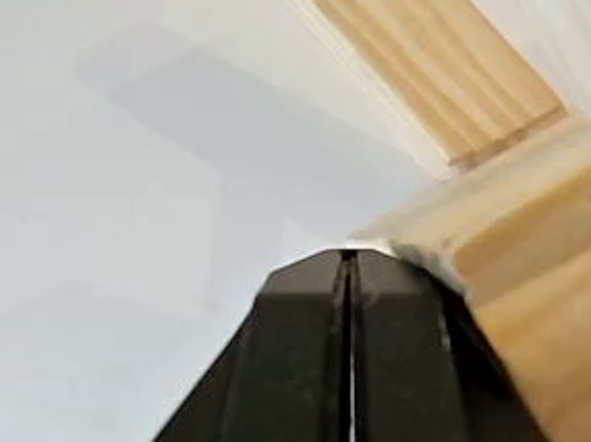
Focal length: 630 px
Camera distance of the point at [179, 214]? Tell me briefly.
Along the camera's viewing axis, the point at [179, 214] is 0.241 meters out.
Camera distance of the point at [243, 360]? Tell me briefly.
Along the camera's viewing axis, the point at [243, 360] is 0.071 meters out.
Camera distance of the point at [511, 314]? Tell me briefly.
Along the camera's viewing axis, the point at [511, 314] is 0.073 meters out.
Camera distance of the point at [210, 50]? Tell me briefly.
Along the camera's viewing axis, the point at [210, 50] is 0.290 meters out.
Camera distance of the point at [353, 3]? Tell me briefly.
Along the camera's viewing axis, the point at [353, 3] is 0.160 meters out.
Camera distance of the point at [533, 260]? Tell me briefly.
Along the camera's viewing axis, the point at [533, 260] is 0.074 meters out.
